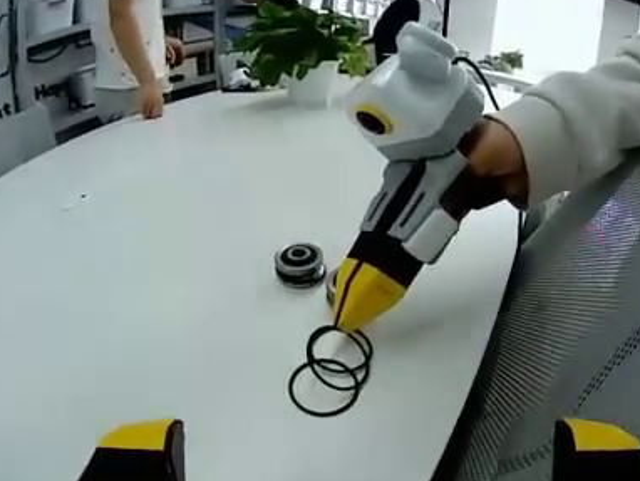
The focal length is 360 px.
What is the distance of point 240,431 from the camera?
18.4 cm

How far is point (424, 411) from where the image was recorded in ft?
0.621

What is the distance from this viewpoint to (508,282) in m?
0.321

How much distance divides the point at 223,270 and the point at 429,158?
0.202 meters

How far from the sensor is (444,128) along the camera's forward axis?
0.629ft

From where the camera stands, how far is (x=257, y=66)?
859mm

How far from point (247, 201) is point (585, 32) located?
5.619m

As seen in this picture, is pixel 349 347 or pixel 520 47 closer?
pixel 349 347

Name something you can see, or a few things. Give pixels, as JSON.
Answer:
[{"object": "rings", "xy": [329, 367]}]

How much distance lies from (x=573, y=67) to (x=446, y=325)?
552.3 cm

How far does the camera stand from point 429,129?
0.192 m

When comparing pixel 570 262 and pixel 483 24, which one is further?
pixel 483 24

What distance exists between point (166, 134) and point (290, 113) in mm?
308

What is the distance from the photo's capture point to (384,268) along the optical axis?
8.22 inches

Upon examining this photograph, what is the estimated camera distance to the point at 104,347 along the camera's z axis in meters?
0.236

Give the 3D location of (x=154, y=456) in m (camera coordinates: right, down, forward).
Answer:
(-0.048, 0.057, 0.076)

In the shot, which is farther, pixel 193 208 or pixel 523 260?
pixel 193 208

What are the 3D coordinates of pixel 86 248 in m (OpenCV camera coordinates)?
(-0.282, 0.004, 0.356)
